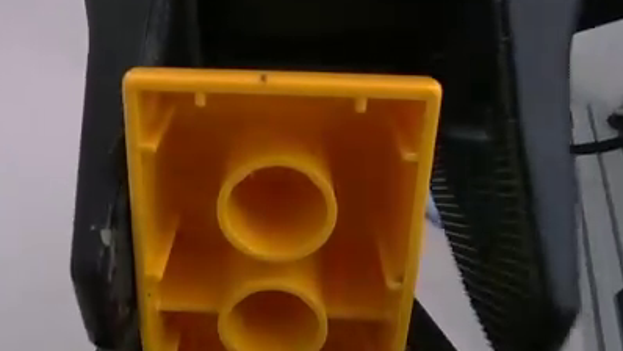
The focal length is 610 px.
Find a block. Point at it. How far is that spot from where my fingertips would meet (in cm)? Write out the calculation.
Where the fingertips would meet: at (260, 331), depth ≈ 9.5 cm
Block: at (276, 152), depth ≈ 6.7 cm
Forward = object depth − fingertip depth = 6.7 − 9.5 = -2.8 cm
Right of the fingertips ≈ 0.2 cm
Down from the fingertips ≈ -3.0 cm
Total distance = √(forward² + right² + down²) = √((-2.8)² + 0.2² + (-3.0)²) = 4.1 cm
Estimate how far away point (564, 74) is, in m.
0.076
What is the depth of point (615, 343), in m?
0.484
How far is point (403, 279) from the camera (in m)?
0.070
